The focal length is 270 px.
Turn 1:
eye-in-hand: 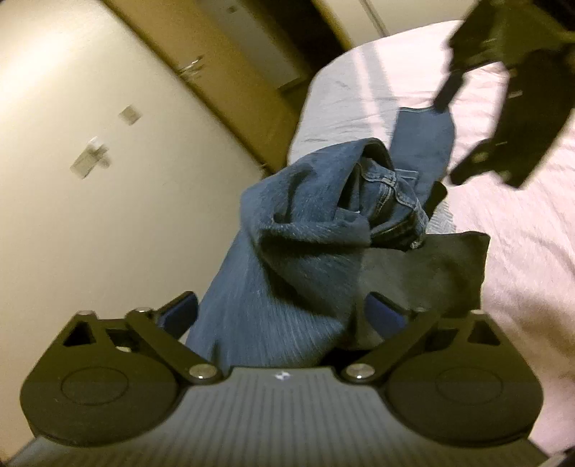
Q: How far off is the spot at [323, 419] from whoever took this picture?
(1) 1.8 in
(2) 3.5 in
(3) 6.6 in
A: (1)
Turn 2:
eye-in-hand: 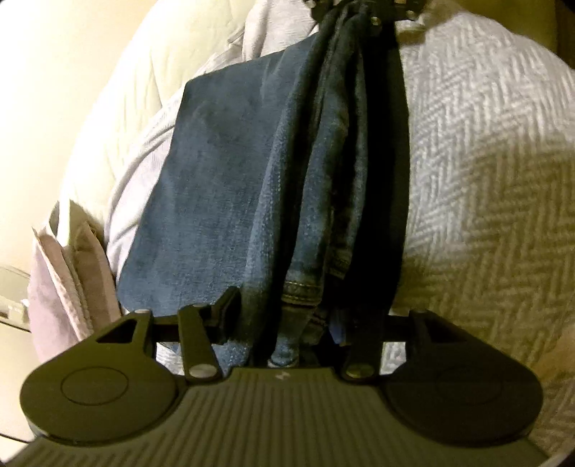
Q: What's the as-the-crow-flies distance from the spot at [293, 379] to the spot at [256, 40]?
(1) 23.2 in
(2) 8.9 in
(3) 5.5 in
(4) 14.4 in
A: (4)
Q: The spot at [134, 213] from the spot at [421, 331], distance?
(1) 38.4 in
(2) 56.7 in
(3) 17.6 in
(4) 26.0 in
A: (3)
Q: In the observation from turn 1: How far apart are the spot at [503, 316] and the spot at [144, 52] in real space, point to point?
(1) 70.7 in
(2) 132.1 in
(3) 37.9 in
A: (1)
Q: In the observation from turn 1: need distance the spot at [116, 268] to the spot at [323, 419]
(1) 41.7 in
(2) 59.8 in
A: (1)
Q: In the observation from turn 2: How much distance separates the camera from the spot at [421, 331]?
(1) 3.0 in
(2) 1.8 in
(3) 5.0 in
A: (1)
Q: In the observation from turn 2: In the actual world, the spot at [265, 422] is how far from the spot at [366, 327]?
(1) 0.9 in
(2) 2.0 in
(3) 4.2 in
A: (2)
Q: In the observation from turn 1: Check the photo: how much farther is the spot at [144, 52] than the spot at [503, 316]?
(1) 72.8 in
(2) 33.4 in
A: (2)
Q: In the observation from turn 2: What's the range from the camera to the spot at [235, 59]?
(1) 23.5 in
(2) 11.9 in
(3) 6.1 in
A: (2)
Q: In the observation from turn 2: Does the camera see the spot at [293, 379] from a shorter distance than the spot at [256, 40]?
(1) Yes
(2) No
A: (1)
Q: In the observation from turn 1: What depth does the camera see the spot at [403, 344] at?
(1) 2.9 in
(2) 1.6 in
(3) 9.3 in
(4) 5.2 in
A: (1)
